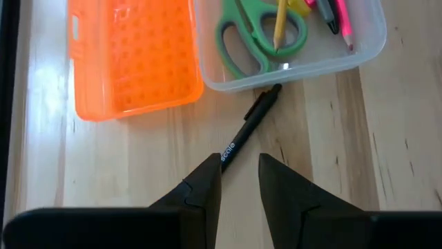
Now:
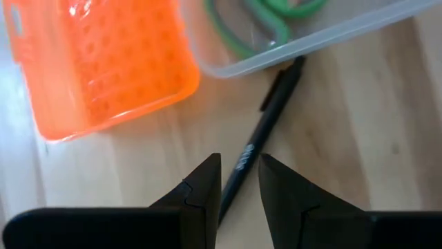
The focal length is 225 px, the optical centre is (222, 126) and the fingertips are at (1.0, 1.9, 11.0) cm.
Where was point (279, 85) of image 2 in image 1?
[260, 102]
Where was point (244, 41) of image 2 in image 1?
[239, 66]
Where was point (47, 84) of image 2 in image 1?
[87, 77]
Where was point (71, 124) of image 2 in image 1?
[99, 110]
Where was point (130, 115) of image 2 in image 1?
[146, 109]
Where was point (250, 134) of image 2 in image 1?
[234, 135]
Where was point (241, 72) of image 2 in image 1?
[234, 88]
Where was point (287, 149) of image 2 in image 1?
[260, 150]
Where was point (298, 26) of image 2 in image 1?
[278, 62]
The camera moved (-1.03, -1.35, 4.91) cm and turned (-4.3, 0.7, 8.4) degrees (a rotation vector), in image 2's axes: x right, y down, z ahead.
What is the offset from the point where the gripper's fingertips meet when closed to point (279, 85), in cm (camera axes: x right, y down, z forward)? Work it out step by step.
Same point in image 1: (260, 102)
Lens distortion: small
Corrected for the turn = (260, 102) rotated by (4.3, -0.7, -8.4) degrees = (252, 80)
Shift in x = 252 − 279 = -27 px
Pixels from centre = 252 − 222 = 30 px
Depth = (focal length × move right − pixels from centre × move ahead) ÷ shift = (225 × (-1.03) − 30 × 4.91) ÷ (-27) = (-231.75 − 147.3) ÷ (-27) = -379.05 ÷ (-27) = 14.0 cm
Right of the camera = (x − centre x) × depth ÷ focal length = (279 − 222) × 14.0 ÷ 225 = 3.5 cm
Down from the camera = (y − centre y) × depth ÷ focal length = (85 − 126) × 14.0 ÷ 225 = -2.6 cm
Offset = (right, down, depth) − fingertips = (3.5, -2.6, 14.0) − (1.0, 1.9, 11.0) = (2.5, -4.5, 3.0) cm
Would the fingertips close on that exact spot? no
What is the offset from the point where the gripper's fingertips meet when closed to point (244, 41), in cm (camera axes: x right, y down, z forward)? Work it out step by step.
Same point in image 1: (239, 66)
Lens distortion: small
Corrected for the turn = (239, 66) rotated by (4.3, -0.7, -8.4) degrees = (226, 46)
Shift in x = 226 − 244 = -18 px
Pixels from centre = 226 − 222 = 4 px
Depth = (focal length × move right − pixels from centre × move ahead) ÷ shift = (225 × (-1.03) − 4 × 4.91) ÷ (-18) = (-231.75 − 19.64) ÷ (-18) = -251.39 ÷ (-18) = 14.0 cm
Right of the camera = (x − centre x) × depth ÷ focal length = (244 − 222) × 14.0 ÷ 225 = 1.4 cm
Down from the camera = (y − centre y) × depth ÷ focal length = (41 − 126) × 14.0 ÷ 225 = -5.3 cm
Offset = (right, down, depth) − fingertips = (1.4, -5.3, 14.0) − (1.0, 1.9, 11.0) = (0.4, -7.2, 3.0) cm
Would the fingertips close on that exact spot? no
